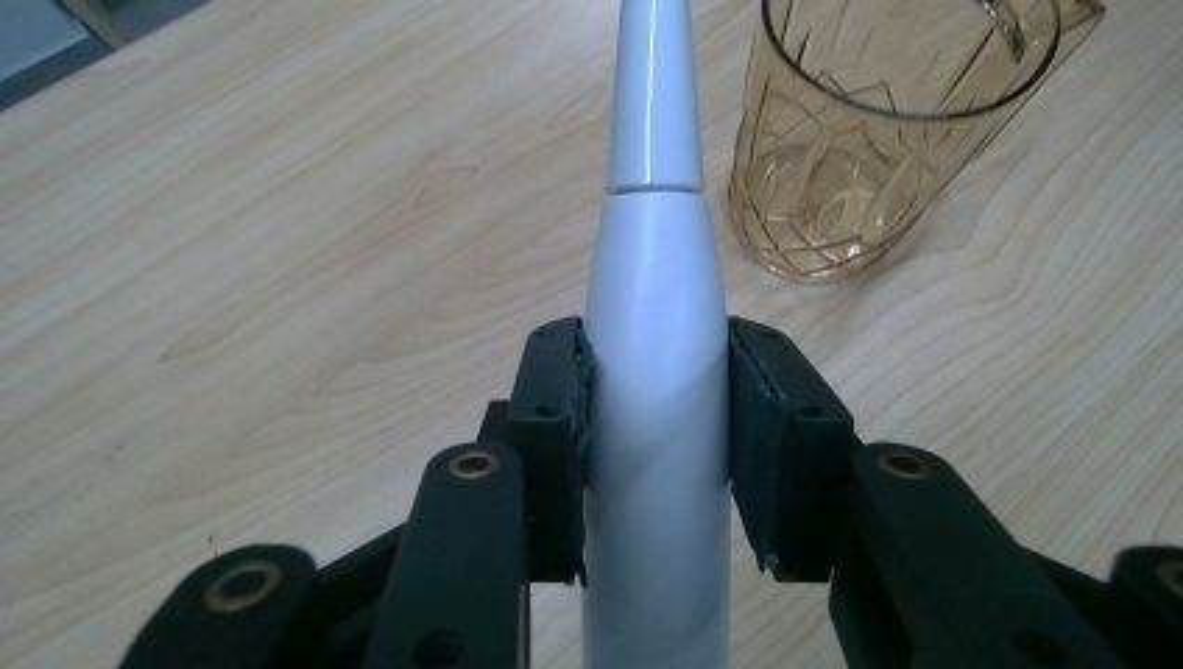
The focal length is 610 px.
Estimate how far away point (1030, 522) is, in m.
0.206
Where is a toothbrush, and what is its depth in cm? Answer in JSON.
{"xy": [657, 391], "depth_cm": 9.1}
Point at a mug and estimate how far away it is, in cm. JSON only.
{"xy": [871, 132], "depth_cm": 15.2}
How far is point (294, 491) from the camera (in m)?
0.229
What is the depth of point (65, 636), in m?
0.216
